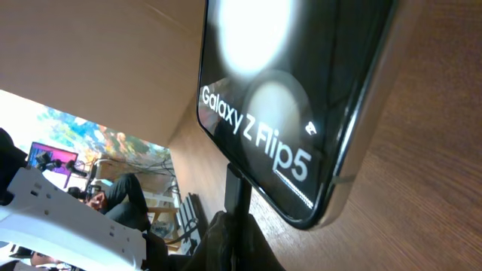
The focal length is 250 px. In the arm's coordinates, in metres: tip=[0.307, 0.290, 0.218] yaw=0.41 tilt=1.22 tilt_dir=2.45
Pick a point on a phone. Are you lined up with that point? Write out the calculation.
Phone: at (294, 86)
Going straight down, the gripper lands at: (435, 261)
Error right in the image ≈ 0.053 m, ignoring height (the point only appears left of the landing spot because of the viewpoint)
Error up in the image ≈ 0.016 m
Image right, in the arm's axes = (cos(yaw), sin(yaw)) = (cos(0.41), sin(0.41)) = (0.917, 0.399)
Image up, in the arm's axes = (-sin(yaw), cos(yaw)) = (-0.399, 0.917)
Move = error right × image right + error up × image up = 0.053 × (0.917, 0.399) + 0.016 × (-0.399, 0.917) = (0.042, 0.036) m
New position = tip + move = (0.307, 0.290) + (0.042, 0.036) = (0.349, 0.326) m
Distance to move = √(0.042² + 0.036²) = 0.055 m
Lined up (within 0.02 m)? 0.055 ≥ 0.02, so no
